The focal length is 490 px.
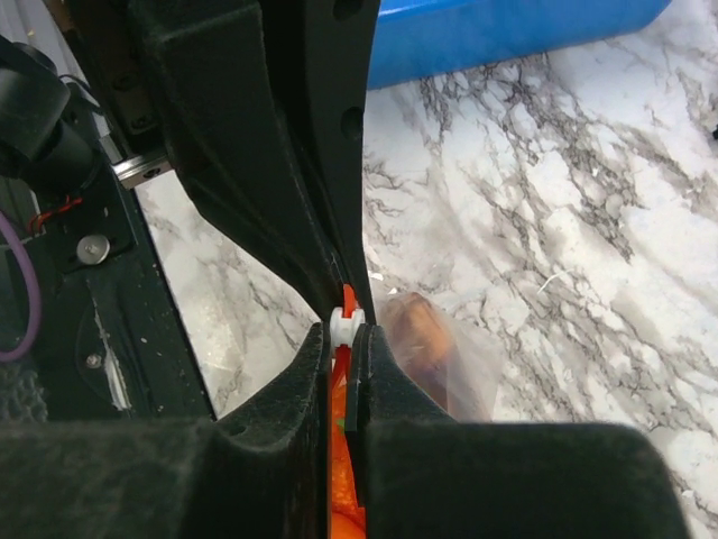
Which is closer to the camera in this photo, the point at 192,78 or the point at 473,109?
the point at 192,78

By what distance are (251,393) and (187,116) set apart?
0.34 meters

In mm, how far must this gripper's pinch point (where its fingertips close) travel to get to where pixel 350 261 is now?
22

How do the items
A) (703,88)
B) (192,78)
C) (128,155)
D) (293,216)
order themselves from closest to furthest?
1. (192,78)
2. (293,216)
3. (128,155)
4. (703,88)

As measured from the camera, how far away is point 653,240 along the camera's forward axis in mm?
426

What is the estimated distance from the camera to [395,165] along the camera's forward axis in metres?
0.46

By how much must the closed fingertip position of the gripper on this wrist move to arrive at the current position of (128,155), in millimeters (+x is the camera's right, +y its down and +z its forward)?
(-70, -56, 7)

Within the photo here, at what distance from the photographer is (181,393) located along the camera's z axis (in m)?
0.41

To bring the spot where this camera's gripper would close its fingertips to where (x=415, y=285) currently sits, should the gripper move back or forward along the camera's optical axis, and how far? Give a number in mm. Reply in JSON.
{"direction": "forward", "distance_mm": 276}

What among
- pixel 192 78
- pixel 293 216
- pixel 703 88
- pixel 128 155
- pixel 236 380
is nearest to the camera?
pixel 192 78

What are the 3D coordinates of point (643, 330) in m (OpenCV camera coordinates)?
(0.241, 0.052, 0.403)

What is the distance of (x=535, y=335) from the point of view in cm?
40.6

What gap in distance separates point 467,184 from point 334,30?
0.36m

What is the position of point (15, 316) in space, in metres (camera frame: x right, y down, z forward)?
(-0.303, 0.041, 0.432)

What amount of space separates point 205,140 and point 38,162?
0.37m

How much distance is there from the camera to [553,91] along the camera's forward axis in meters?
0.48

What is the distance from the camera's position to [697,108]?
46.5cm

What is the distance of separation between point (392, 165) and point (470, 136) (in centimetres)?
8.2

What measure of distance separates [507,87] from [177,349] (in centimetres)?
39.8

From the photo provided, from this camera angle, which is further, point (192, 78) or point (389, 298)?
point (389, 298)

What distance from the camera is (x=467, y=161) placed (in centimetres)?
45.9

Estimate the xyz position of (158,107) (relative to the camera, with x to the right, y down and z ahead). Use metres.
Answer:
(-0.049, -0.040, 0.120)

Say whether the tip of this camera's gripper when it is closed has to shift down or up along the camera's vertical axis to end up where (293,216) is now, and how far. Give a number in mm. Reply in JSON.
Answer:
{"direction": "up", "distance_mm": 34}

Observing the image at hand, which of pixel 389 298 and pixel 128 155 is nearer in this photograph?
pixel 128 155

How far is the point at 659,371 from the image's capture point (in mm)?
392

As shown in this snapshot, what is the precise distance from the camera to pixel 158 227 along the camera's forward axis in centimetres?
45.5

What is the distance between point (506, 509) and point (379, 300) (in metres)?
0.39
